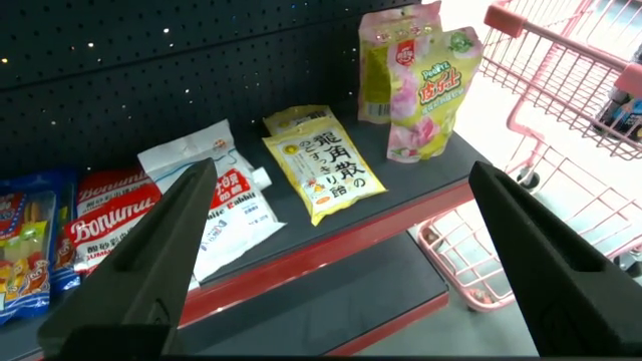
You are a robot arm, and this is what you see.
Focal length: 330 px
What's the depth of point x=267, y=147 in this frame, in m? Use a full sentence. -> The distance from the camera to point x=267, y=147 is 0.587 m.
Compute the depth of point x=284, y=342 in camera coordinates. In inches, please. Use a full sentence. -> The camera is separated from point x=284, y=342 by 29.3 in.
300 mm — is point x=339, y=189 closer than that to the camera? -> no
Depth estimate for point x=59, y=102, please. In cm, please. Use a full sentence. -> From where the picture was taken, point x=59, y=102 is about 47.2 cm away.
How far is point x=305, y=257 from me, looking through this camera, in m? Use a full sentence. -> The z-distance from the camera to point x=305, y=257 is 0.474 m.
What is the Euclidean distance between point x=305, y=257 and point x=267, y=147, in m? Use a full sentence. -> The real-world distance between point x=305, y=257 and point x=267, y=147 is approximately 0.217 m.
